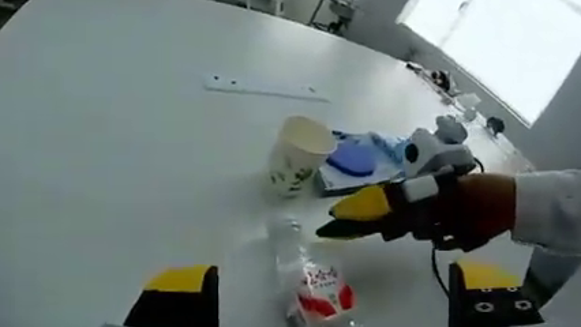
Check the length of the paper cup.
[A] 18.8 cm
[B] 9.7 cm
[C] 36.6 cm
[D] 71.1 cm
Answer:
B
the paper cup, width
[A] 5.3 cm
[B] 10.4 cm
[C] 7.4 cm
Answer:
A
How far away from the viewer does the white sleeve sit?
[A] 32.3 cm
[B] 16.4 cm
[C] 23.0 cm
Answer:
C
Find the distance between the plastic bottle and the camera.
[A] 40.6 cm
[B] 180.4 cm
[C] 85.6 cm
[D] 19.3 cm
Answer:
D
